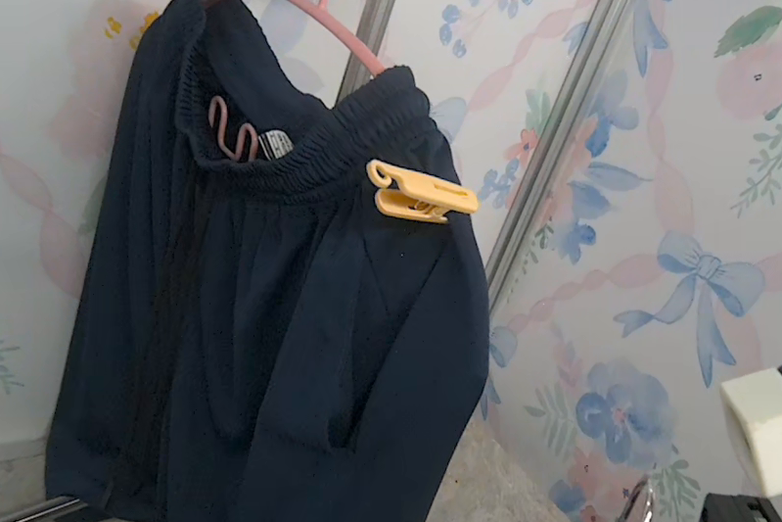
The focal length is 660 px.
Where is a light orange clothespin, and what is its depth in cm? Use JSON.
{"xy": [421, 198], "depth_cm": 32.3}
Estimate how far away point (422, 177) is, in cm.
32.5
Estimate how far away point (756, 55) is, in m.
0.787
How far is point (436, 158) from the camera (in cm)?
35.8
